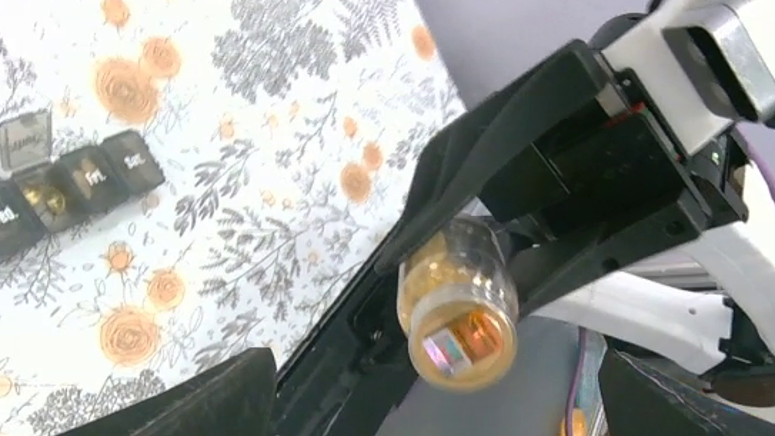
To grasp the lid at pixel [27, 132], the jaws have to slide left.
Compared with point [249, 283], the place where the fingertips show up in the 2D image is lower.
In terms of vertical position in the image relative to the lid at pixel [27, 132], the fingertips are further down.
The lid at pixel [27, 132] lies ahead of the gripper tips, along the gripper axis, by 0.179 metres.
